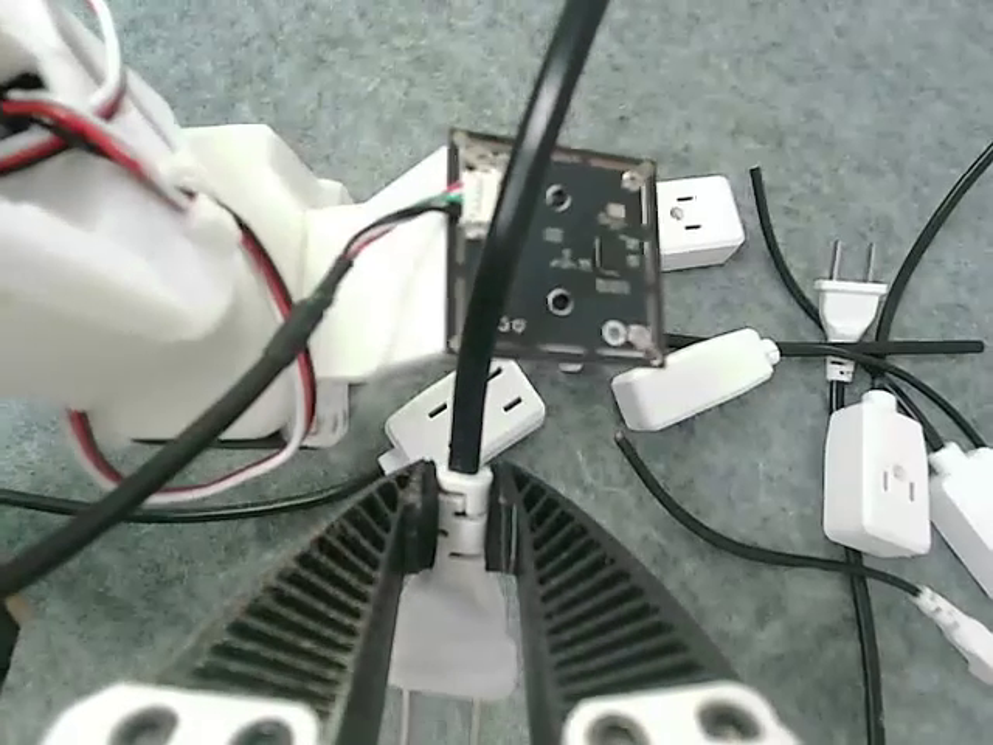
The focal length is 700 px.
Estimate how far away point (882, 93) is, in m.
0.316
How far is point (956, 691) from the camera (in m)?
0.245
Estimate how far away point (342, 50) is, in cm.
28.6
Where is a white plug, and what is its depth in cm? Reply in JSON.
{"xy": [708, 373], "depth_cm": 23.5}
